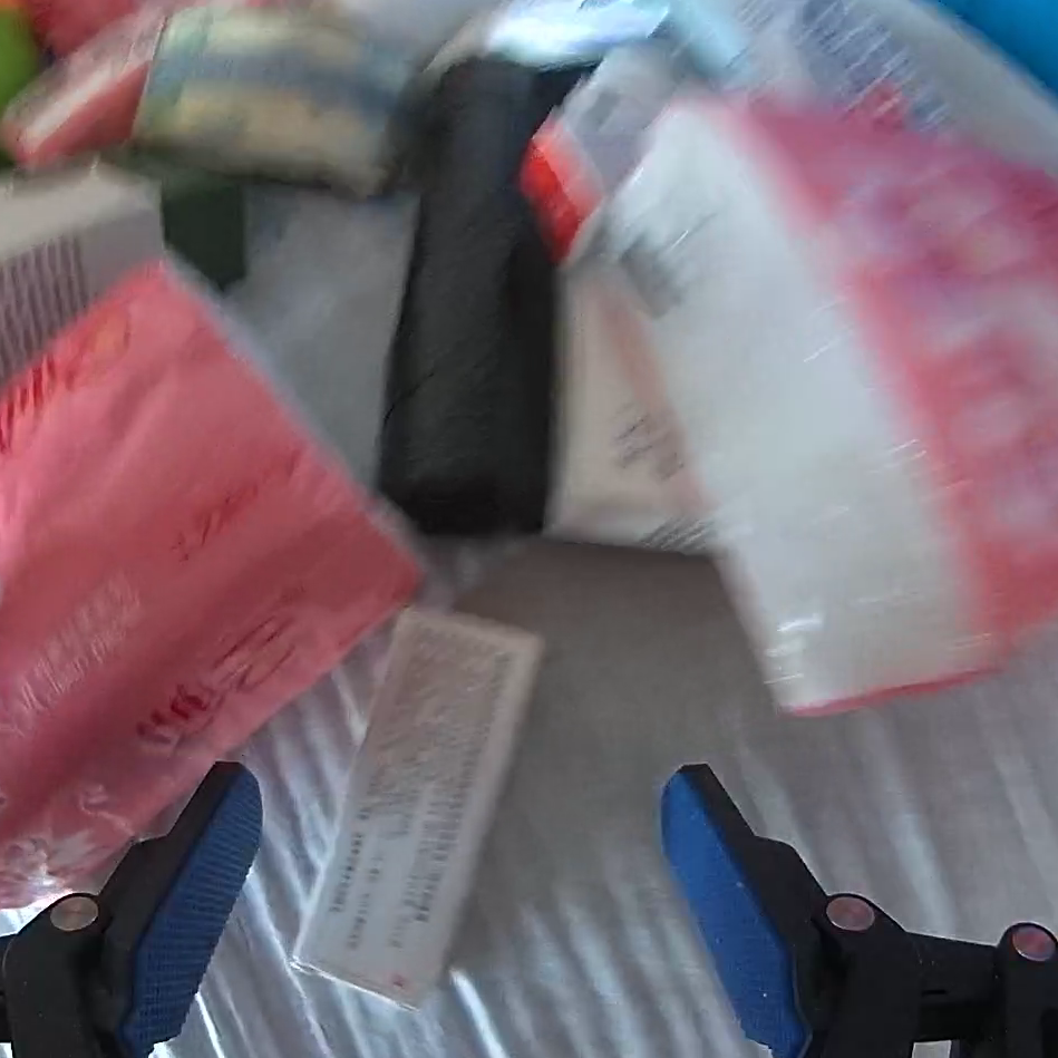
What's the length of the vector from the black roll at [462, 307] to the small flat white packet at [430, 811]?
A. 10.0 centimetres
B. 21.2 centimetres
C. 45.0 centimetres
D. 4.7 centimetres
A
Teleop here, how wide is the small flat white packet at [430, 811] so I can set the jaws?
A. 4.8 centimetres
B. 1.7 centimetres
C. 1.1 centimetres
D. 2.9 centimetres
D
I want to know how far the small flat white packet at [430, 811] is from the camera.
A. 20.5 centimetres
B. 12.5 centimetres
B
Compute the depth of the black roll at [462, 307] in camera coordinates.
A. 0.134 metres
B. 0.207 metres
A
